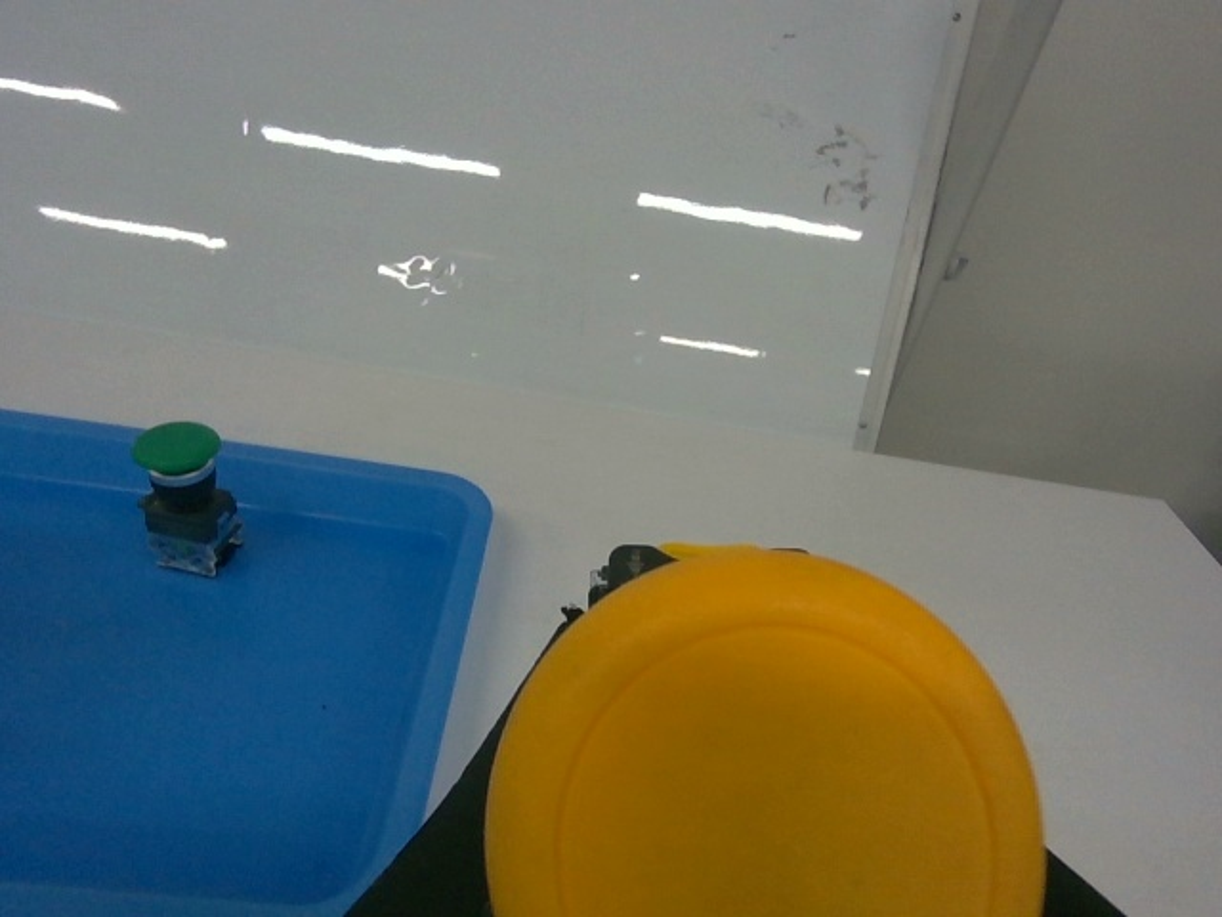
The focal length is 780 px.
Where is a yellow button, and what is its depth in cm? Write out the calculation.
Location: (764, 736)
Edges: (505, 730), (1018, 730)
Apparent size = 1018 - 505 = 513 px
Real size ≈ 4.2 cm
Distance = focal length · real size / apparent size = 780 · 4.2 / 513 = 6.4 cm
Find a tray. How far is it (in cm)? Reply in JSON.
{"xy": [191, 705], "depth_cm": 34.4}
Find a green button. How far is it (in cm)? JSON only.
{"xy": [188, 501], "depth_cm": 37.3}
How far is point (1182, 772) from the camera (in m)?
0.421
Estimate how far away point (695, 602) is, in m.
0.064
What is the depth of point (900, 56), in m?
0.574
